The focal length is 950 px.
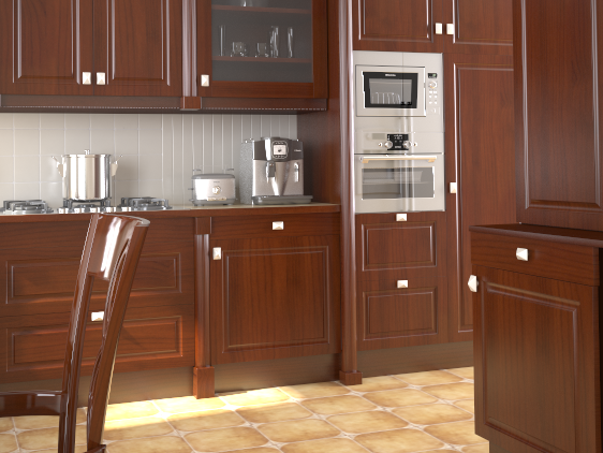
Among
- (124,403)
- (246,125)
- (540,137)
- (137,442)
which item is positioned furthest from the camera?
(246,125)

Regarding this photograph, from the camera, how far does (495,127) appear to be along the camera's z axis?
15.3 feet

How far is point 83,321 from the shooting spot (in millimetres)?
1370

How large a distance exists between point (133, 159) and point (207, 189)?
0.47 meters

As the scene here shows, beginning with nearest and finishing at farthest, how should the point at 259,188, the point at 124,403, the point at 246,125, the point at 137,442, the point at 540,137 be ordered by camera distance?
the point at 540,137 < the point at 137,442 < the point at 124,403 < the point at 259,188 < the point at 246,125

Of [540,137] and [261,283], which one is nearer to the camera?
[540,137]

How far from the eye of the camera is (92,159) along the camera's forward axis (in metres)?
4.17

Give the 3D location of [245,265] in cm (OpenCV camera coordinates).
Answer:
(-25, 17, 424)

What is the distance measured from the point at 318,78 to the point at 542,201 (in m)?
1.72

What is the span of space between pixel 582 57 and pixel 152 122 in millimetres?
2458

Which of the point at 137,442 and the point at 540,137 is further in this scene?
the point at 137,442

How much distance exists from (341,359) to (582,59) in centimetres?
212

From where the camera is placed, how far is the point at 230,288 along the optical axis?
423 cm

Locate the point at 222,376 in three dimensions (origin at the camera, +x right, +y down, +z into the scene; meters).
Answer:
(-0.35, 0.65, 4.26)

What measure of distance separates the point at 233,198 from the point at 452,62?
49.0 inches

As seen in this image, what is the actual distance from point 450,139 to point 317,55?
77 centimetres

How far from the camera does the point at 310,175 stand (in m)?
4.74

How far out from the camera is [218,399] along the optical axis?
4144 millimetres

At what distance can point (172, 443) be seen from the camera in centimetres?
352

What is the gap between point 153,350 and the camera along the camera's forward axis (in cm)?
413

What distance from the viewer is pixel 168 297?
413cm

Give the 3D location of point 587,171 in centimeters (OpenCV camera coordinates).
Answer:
(83, -16, 275)

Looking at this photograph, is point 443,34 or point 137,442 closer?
point 137,442
